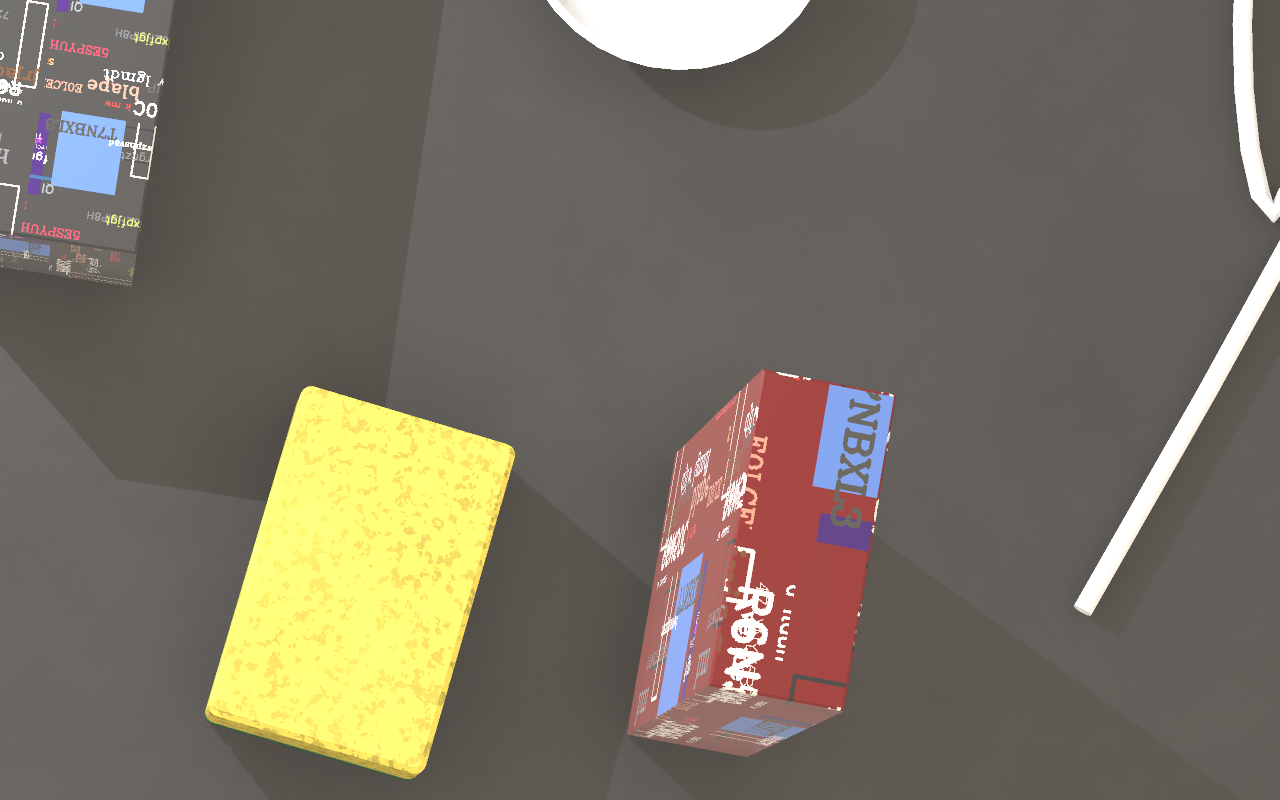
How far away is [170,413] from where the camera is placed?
5.302 feet

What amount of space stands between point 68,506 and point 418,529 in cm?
11.8

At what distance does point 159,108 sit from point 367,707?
0.709 ft

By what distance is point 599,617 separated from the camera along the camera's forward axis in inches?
63.96

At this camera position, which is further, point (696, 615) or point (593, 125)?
point (593, 125)

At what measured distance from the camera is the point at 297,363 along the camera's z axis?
1.624 metres

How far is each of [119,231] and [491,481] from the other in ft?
0.478

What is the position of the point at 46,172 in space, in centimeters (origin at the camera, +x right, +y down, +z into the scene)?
(-18.9, -7.2, 155.7)

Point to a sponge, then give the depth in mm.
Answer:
[360, 584], 1580 mm

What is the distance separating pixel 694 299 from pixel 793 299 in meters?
0.034

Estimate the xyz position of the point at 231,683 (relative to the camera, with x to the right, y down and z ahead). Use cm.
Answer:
(-13.1, 9.1, 157.0)

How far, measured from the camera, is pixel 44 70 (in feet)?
5.123

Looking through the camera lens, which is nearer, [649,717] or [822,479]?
[822,479]

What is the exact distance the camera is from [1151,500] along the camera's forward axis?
1.648 meters

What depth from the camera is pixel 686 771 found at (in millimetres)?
1621

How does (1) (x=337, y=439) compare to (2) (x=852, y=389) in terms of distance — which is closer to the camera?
(2) (x=852, y=389)

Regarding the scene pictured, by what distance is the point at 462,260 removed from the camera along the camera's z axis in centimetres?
163.6

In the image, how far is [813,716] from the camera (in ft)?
4.807
